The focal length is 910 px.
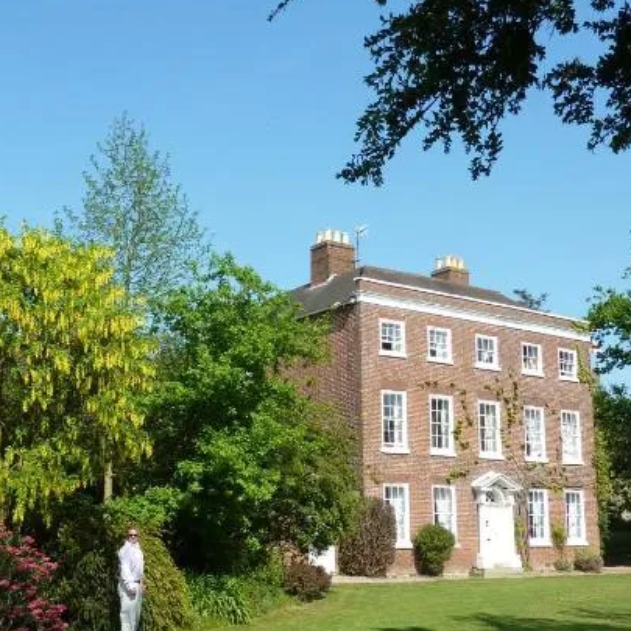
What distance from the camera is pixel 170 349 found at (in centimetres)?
1993

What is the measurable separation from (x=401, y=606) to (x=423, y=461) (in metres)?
12.5

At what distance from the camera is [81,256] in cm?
1570

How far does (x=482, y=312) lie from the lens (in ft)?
117

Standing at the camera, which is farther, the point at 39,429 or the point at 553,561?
the point at 553,561

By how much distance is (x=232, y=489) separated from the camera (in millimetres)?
16984

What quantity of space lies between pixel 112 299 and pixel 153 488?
3.59 metres

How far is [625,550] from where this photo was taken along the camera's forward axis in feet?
153

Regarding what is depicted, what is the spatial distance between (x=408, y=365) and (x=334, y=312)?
329 centimetres

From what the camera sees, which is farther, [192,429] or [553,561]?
[553,561]

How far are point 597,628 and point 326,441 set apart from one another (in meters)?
6.83

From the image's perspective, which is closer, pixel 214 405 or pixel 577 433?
pixel 214 405

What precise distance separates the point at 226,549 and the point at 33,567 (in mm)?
6062

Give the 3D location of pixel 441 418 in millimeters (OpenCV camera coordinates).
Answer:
(4629, 3795, 33766)

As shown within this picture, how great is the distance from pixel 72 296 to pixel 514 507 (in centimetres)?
2441

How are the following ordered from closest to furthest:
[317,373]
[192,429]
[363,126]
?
[363,126]
[192,429]
[317,373]

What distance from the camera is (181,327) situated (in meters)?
18.3

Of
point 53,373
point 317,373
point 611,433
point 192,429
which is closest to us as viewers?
point 53,373

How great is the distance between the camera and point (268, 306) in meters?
18.6

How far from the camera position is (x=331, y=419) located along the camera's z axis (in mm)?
22697

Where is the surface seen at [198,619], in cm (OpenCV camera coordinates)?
(-216, 563, 1655)

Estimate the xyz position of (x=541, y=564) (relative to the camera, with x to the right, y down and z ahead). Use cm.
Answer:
(881, 974, 3572)

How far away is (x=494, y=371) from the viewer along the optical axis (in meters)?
35.8
